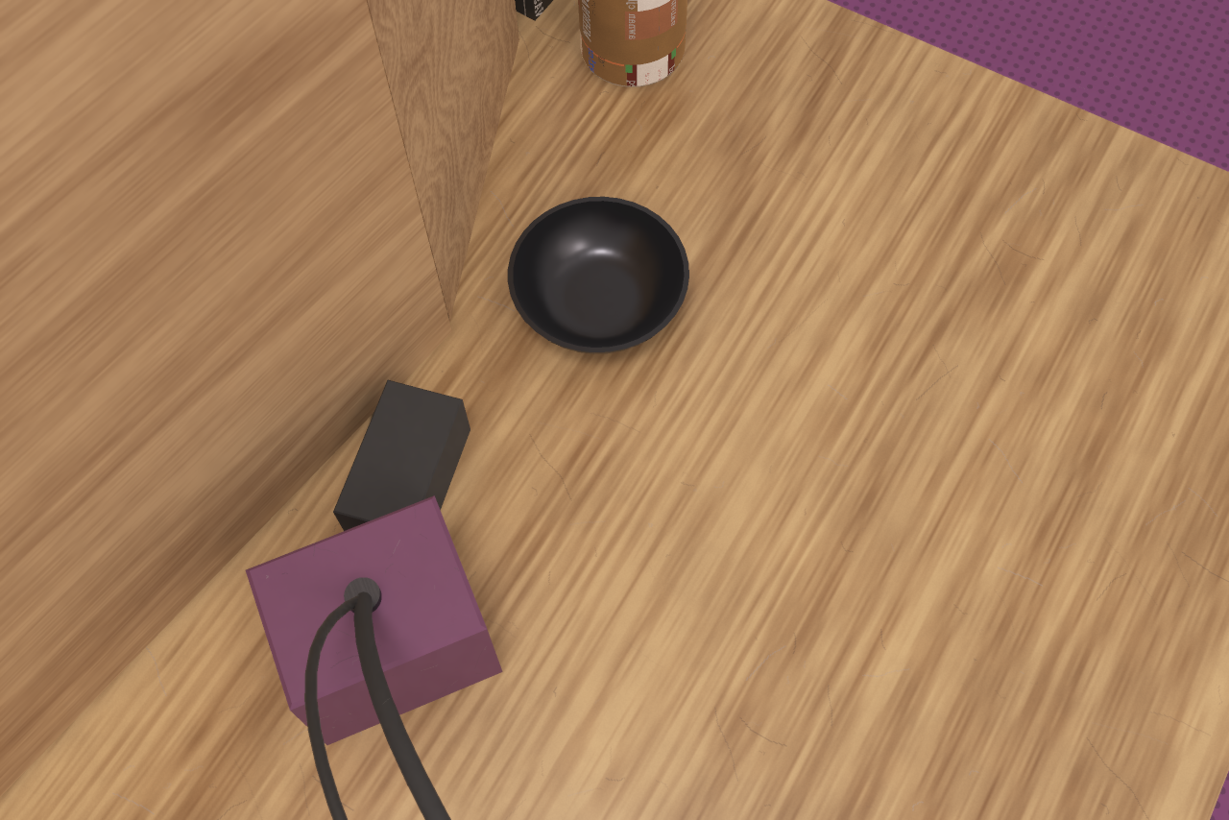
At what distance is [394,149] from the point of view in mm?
580

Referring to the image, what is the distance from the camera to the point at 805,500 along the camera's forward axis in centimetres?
69.5

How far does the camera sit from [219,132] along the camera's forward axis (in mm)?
478

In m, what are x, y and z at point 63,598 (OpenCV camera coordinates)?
(-0.243, 0.083, 0.575)

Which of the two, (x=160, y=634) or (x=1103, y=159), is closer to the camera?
(x=160, y=634)

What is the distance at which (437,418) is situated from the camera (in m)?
0.676

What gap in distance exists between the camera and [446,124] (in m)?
0.673

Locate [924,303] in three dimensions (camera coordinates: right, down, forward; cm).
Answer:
(17.7, -6.1, 74.6)

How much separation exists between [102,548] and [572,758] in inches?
9.49

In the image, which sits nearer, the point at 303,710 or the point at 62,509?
the point at 62,509

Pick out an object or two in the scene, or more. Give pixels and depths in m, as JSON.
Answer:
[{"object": "bowl", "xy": [598, 275], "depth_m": 0.753}]

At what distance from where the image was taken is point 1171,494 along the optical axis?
69.4 centimetres

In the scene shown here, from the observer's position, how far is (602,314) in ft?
2.432

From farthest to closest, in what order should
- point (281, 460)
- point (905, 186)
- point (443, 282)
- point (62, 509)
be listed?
point (905, 186)
point (443, 282)
point (281, 460)
point (62, 509)

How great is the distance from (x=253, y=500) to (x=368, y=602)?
0.126 meters

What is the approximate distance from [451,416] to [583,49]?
272mm

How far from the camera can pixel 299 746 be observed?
643 millimetres

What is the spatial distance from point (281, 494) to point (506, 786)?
7.57 inches
